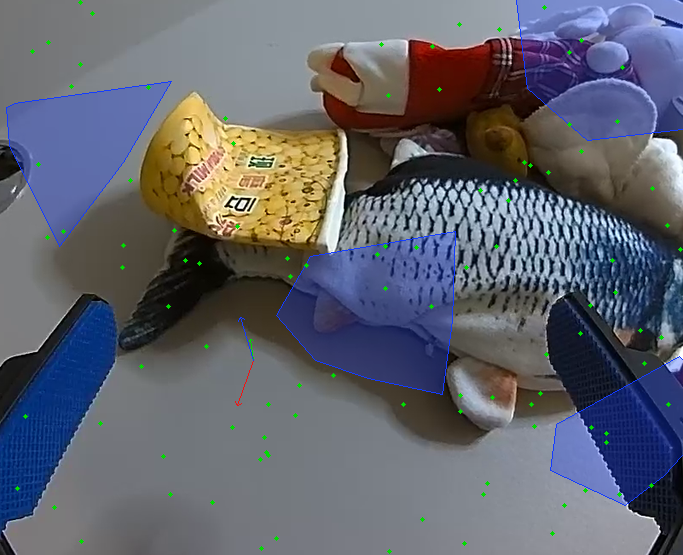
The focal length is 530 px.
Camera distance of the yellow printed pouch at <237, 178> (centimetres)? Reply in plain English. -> It's 21.6 centimeters away.
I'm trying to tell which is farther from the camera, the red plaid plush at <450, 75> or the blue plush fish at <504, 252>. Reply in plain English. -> The red plaid plush lies farther out.
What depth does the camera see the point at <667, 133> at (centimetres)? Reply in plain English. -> Close to 25.2 centimeters.
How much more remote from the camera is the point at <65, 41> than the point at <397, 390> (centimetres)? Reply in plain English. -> The point at <65, 41> sits 7.5 centimeters further back.
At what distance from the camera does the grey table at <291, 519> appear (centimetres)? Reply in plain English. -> Approximately 18.4 centimeters.
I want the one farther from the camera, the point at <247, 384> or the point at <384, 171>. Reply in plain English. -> The point at <384, 171> is the farther one.
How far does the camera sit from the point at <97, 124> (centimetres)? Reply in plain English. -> 29.4 centimeters from the camera.
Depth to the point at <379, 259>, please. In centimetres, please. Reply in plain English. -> The point at <379, 259> sits about 20.7 centimeters away.
